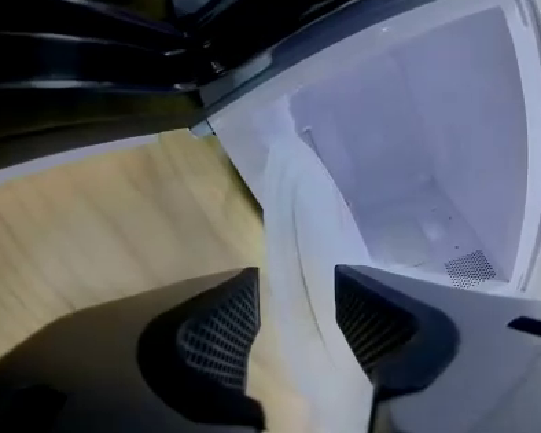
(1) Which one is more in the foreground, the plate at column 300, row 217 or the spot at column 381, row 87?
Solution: The plate at column 300, row 217.
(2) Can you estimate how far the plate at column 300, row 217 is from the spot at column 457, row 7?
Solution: About 19.4cm.
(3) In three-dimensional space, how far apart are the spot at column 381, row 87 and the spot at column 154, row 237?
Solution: About 38.4cm.
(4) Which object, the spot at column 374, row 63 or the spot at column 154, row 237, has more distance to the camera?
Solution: The spot at column 374, row 63.
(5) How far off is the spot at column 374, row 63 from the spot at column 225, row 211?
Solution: About 33.7cm.
